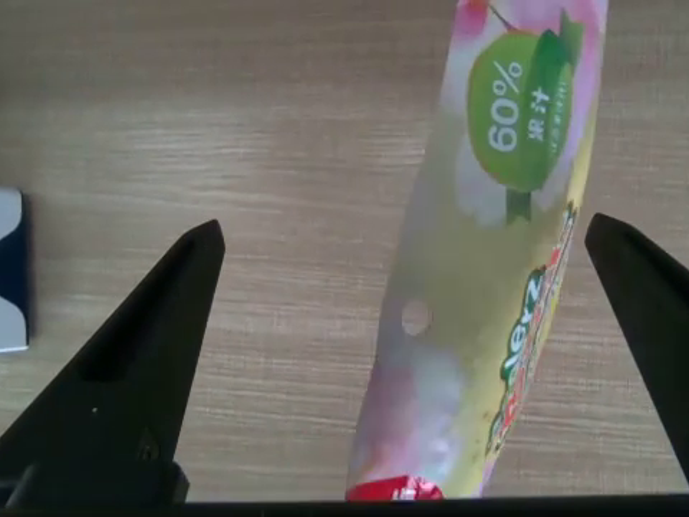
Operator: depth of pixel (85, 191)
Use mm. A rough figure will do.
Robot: 329
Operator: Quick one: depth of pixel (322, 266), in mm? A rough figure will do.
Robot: 303
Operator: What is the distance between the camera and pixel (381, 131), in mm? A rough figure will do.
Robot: 294
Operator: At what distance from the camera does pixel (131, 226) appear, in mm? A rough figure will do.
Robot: 323
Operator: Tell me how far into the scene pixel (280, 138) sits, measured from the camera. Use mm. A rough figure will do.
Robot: 304
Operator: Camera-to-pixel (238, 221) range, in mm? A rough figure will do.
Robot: 311
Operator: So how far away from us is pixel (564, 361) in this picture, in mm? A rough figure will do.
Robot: 282
